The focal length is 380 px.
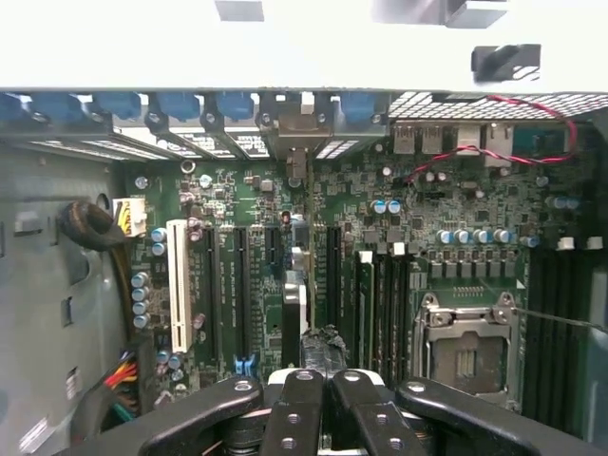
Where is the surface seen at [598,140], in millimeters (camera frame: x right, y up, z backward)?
(186, 58, -233)

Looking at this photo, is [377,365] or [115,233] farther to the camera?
[377,365]

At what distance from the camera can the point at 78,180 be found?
0.201 metres

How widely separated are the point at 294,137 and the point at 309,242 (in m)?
0.070

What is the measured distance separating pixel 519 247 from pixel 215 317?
21.6 centimetres

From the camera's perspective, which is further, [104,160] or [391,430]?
[104,160]

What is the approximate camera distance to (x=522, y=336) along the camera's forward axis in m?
0.266

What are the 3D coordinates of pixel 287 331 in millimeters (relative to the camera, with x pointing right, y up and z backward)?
(-8, -50, -188)

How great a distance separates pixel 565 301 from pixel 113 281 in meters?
0.311

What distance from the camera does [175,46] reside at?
9.4cm

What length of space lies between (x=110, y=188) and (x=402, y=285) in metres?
0.201

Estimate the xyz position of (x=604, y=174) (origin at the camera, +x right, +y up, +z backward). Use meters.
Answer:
(0.203, 0.039, -0.249)

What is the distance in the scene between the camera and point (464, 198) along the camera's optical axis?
253 mm

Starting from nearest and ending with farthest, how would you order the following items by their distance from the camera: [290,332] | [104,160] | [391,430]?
1. [391,430]
2. [290,332]
3. [104,160]

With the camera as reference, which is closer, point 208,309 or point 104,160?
point 104,160

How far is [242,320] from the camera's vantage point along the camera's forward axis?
255mm

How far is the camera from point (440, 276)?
0.255 metres

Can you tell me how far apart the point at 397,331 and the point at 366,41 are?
8.15 inches

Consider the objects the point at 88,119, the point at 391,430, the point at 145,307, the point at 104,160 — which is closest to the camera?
the point at 391,430

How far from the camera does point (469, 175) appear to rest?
252 millimetres

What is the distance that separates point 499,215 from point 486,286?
50 mm

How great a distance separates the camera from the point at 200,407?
8.9 cm

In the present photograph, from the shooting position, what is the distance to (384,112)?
0.140 m
